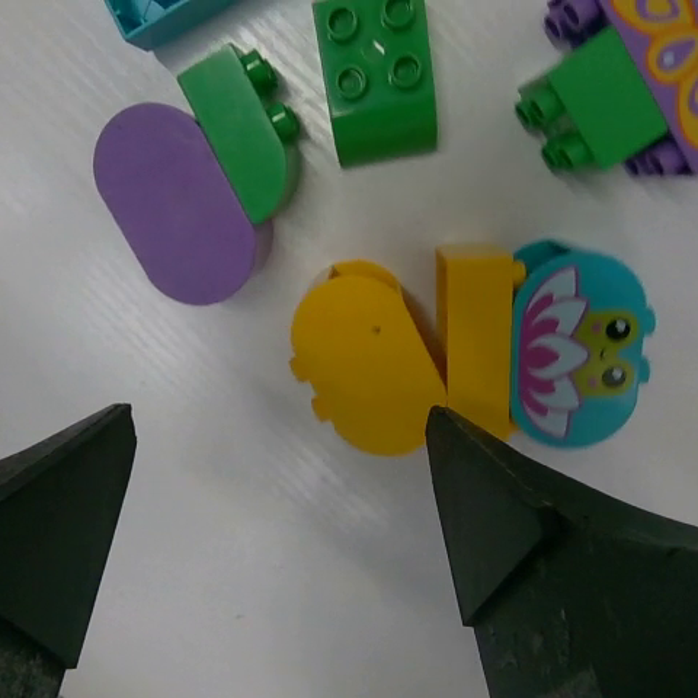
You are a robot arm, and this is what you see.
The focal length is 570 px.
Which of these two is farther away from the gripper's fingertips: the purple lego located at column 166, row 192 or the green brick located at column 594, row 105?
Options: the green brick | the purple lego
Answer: the green brick
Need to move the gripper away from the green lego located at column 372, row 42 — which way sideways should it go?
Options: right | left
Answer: left
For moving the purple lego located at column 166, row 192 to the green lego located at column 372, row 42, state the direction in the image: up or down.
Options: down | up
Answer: up
